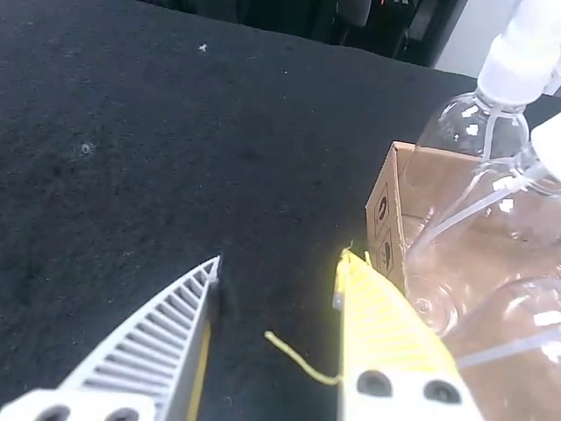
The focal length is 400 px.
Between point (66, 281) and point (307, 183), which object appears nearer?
point (66, 281)

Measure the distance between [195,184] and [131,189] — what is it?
38mm

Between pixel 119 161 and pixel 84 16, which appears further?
pixel 84 16

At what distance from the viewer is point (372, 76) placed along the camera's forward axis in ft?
1.252

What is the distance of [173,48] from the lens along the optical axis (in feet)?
1.218

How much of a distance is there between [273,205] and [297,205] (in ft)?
0.052

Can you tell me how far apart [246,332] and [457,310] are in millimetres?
108

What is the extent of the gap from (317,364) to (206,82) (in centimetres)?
24.7

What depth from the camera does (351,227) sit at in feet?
0.814

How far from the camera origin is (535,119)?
0.363 m

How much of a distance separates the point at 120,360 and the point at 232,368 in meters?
0.113

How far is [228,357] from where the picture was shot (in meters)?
0.183

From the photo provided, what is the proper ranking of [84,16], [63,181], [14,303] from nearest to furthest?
[14,303], [63,181], [84,16]

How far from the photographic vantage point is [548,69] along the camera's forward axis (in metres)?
0.130

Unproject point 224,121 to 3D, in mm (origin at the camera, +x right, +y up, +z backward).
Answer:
(-35, 65, -306)

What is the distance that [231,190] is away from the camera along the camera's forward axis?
25.7 centimetres

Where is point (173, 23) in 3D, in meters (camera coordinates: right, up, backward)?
(-0.098, 0.185, -0.405)

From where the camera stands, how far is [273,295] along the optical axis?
0.209m

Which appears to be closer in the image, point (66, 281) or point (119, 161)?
point (66, 281)

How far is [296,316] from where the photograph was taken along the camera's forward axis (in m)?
0.202

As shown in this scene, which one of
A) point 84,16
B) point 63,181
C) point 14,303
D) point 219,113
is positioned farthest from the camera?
point 84,16

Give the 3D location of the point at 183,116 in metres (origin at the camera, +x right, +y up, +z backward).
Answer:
(-0.066, 0.069, -0.304)

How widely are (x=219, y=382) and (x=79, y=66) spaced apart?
0.284 metres
